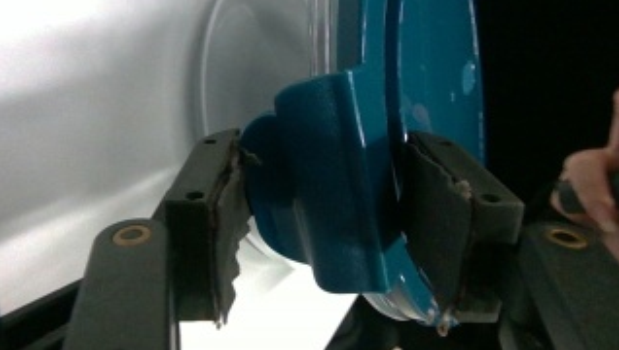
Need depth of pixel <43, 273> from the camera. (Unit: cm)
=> 9.5 cm from the camera.
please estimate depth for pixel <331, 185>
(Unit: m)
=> Close to 0.081 m.
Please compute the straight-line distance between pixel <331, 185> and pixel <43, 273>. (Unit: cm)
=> 7.1 cm or so.
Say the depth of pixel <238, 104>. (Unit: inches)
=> 6.0 in or so.
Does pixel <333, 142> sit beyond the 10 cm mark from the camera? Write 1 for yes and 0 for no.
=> 0
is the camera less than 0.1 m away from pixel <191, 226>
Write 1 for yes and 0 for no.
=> 1
